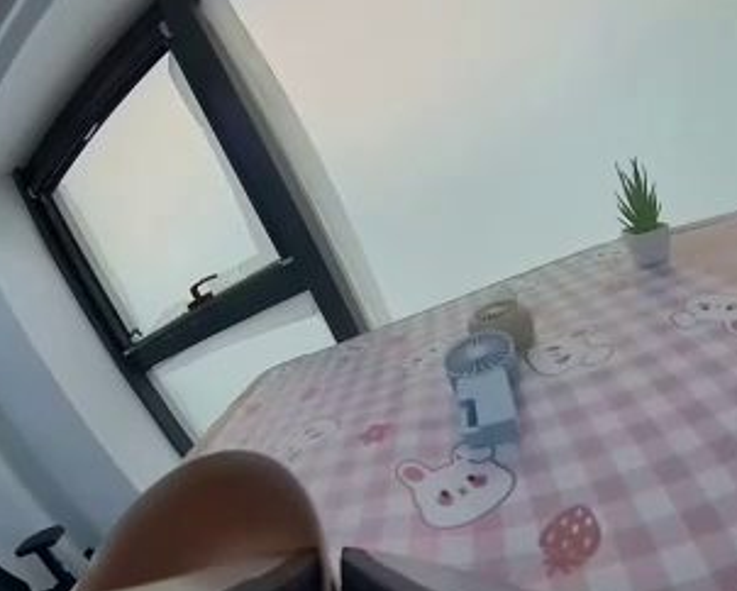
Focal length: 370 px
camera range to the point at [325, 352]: 0.711 m
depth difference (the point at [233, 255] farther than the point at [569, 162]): 0.271 m
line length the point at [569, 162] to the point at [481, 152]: 0.214 m
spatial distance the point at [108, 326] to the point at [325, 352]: 1.034 m
